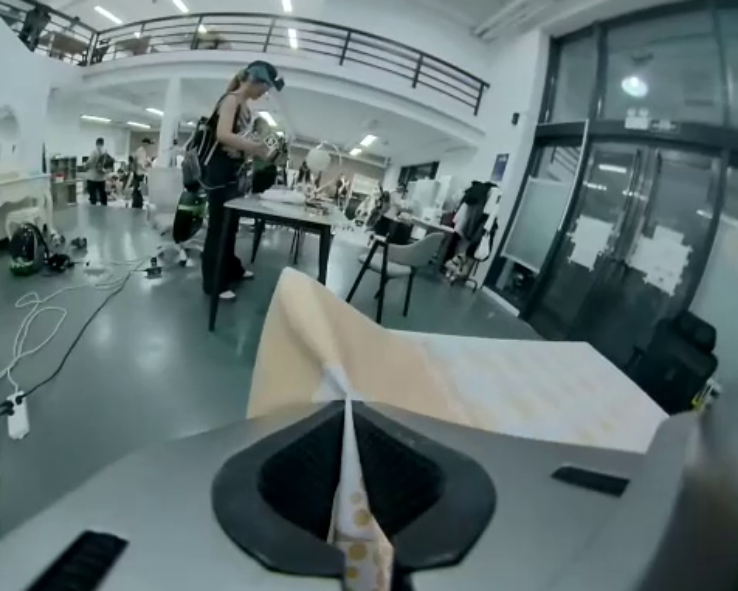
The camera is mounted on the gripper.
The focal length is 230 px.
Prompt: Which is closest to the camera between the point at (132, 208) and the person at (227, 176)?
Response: person at (227, 176)

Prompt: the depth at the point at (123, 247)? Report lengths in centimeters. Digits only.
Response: 165.1

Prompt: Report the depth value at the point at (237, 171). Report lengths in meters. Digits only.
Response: 1.196

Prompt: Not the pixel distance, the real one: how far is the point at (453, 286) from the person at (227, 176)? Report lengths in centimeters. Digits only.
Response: 310.8

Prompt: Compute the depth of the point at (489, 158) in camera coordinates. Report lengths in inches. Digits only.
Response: 134.0

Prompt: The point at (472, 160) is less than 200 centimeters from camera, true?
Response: nope

